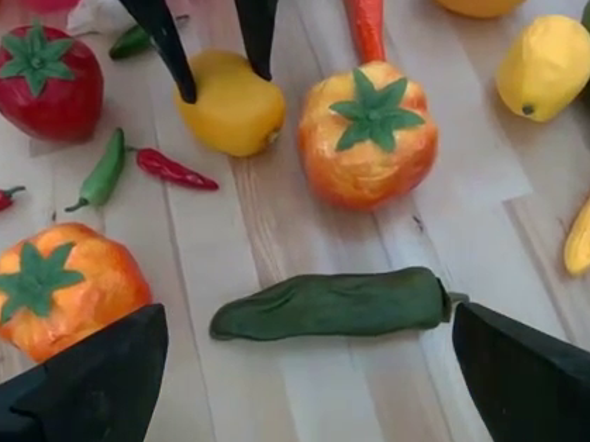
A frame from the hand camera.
- how wide is the dark green pepper near column 325, row 304, more than 0.6 inches?
- Yes
- Guess how far the dark green pepper near column 325, row 304 is from the lens.
- Roughly 9.3 inches
- So how long's the dark green pepper near column 325, row 304?
- Roughly 5.4 inches
